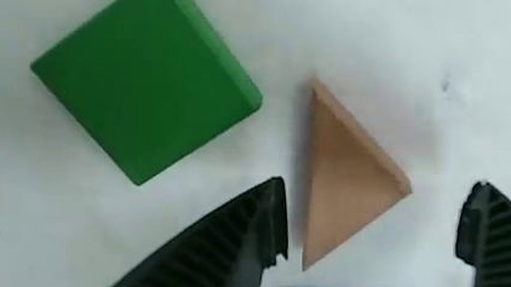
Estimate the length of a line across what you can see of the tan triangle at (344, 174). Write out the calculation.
True size ≈ 2.6 cm
Endpoints: (307, 173), (407, 177)
Apparent size = sqrt((407 - 307)^2 + (177 - 173)^2) = 100 px
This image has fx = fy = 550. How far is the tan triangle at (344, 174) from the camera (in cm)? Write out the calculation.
Distance = focal length * true size / apparent size = 550 * 2.6 / 100 = 14.3 cm
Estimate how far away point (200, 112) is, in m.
0.125
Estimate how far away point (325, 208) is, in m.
0.142
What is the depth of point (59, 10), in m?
0.125
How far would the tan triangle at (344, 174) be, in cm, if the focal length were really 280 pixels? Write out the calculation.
Distance = focal length * true size / apparent size = 280 * 2.6 / 100 = 7.3 cm
